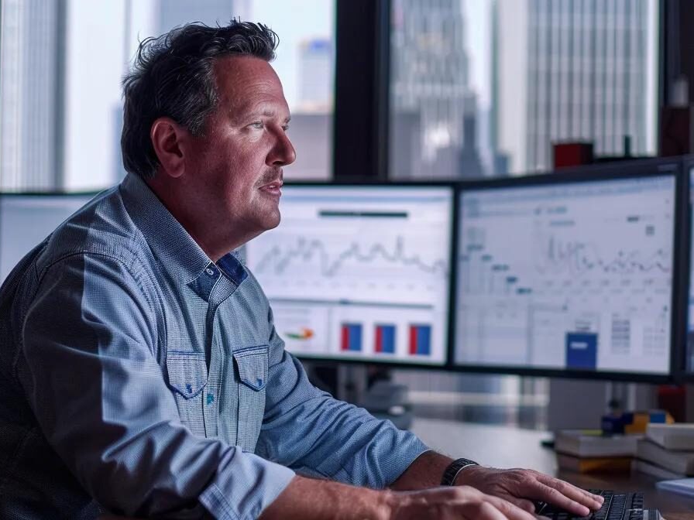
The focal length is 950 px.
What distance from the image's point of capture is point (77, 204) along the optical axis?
106 inches

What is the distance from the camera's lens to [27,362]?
1.13m

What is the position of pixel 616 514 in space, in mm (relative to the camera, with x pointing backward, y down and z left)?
(-1125, 300, -318)

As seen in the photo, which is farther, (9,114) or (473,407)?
(9,114)

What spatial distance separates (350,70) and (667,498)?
5.73 feet

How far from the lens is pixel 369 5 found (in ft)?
9.19

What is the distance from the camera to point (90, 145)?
134 inches

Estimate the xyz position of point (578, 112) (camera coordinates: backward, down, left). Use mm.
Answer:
(-3202, -496, -779)

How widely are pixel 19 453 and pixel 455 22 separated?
222 centimetres

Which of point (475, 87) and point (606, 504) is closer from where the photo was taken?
point (606, 504)

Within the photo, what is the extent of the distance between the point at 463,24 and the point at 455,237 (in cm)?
110

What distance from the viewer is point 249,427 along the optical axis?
4.75 ft

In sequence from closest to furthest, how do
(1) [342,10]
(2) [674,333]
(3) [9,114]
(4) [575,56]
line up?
(2) [674,333], (1) [342,10], (3) [9,114], (4) [575,56]

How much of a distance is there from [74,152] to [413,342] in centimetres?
184

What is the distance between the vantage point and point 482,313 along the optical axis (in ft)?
6.78

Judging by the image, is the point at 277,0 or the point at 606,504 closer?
the point at 606,504

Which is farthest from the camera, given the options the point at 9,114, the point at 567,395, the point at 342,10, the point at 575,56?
the point at 575,56

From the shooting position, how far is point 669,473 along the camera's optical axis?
160 cm

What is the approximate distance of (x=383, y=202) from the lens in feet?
7.21

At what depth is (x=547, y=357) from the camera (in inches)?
76.5

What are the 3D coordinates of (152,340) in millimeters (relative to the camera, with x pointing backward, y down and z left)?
(-1189, 100, 243)

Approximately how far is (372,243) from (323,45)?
919 mm

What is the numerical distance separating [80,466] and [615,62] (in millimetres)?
2304
